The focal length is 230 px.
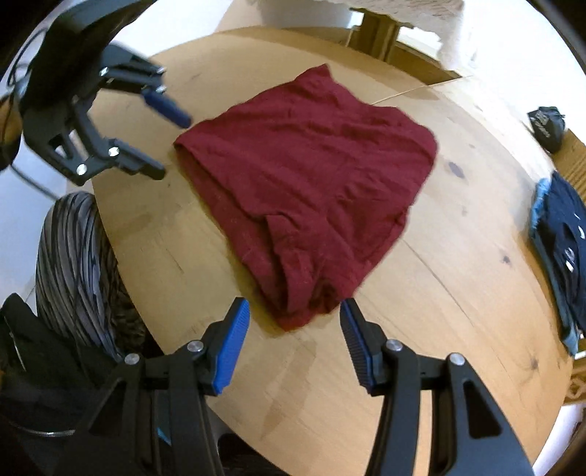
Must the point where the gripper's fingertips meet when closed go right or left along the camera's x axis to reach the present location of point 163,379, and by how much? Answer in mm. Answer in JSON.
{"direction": "left", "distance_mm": 48}

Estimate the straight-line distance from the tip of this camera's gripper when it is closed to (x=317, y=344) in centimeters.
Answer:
5.2

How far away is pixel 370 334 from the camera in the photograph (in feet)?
0.281

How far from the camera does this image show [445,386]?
55mm

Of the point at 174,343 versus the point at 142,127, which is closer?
the point at 174,343

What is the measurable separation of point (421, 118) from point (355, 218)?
0.295 meters

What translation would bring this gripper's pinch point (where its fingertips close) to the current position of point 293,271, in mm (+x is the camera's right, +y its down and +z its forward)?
(-1, -16, 40)

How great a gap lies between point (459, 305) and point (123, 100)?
651mm

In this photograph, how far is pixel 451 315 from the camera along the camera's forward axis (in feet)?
0.565

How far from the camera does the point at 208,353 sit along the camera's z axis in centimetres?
7.4

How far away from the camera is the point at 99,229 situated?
7.29 inches

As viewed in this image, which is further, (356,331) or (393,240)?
(393,240)

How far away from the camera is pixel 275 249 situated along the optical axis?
180mm

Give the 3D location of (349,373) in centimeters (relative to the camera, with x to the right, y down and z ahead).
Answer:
(4.3, 9.9, 15.0)

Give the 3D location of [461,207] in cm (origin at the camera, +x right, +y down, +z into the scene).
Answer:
(21.7, -4.6, 23.2)

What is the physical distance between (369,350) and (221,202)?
17.7 cm

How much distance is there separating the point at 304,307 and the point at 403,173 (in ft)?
0.563

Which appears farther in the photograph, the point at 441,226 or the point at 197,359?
the point at 441,226

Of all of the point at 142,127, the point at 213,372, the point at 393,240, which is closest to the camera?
the point at 213,372

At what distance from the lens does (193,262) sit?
0.179m

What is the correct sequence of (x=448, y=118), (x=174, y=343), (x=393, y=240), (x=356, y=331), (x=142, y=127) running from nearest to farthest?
(x=356, y=331)
(x=174, y=343)
(x=393, y=240)
(x=142, y=127)
(x=448, y=118)

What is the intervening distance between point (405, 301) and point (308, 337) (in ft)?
0.296

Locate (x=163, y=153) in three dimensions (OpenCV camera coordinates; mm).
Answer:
(-160, -110, 232)

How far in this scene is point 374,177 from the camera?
0.682 ft

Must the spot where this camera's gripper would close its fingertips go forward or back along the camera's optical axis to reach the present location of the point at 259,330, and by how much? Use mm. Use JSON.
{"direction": "forward", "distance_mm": 31}

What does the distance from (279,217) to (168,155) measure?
16.8 cm

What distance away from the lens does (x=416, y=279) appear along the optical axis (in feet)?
0.611
